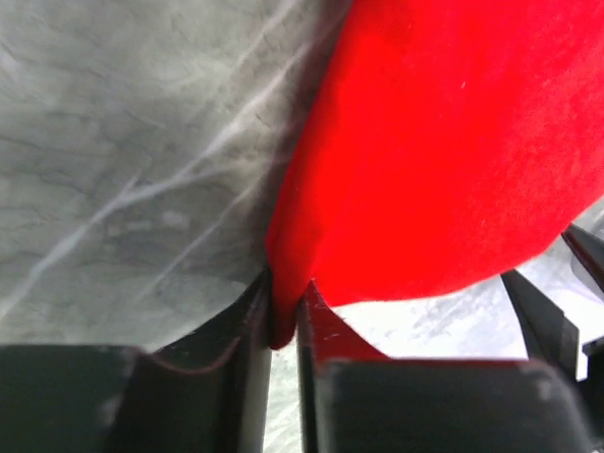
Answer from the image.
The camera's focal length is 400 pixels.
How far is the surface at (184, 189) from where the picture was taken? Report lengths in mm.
106
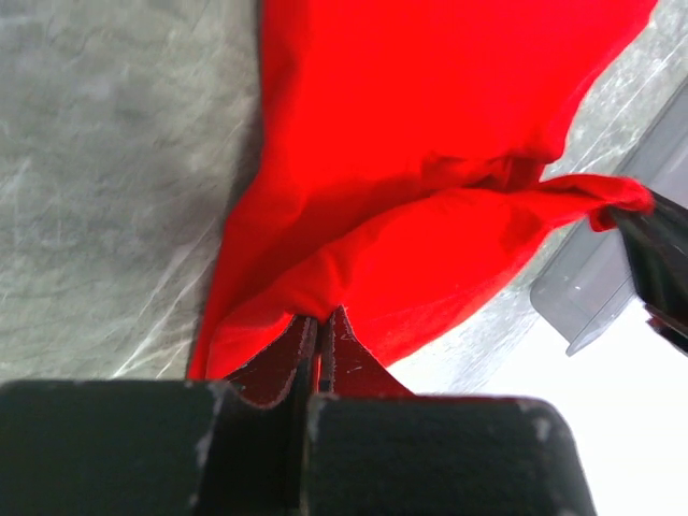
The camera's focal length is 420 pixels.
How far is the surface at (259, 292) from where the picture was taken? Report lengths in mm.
189
